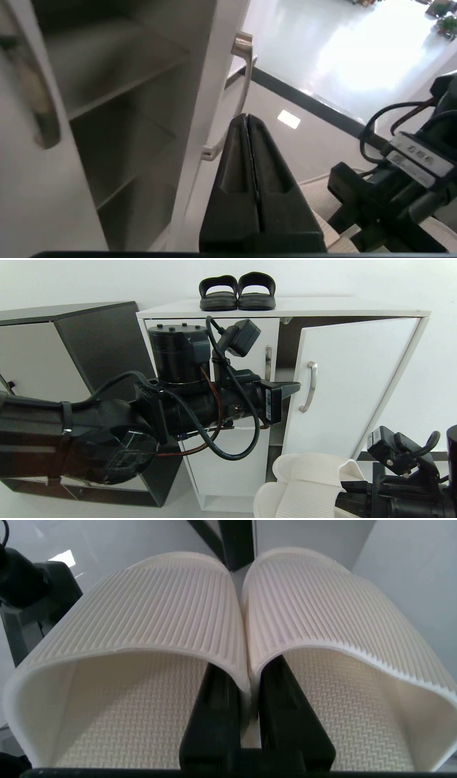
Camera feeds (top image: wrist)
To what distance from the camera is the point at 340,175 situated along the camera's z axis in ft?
0.81

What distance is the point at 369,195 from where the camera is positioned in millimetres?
223

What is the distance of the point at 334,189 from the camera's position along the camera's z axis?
0.26 meters
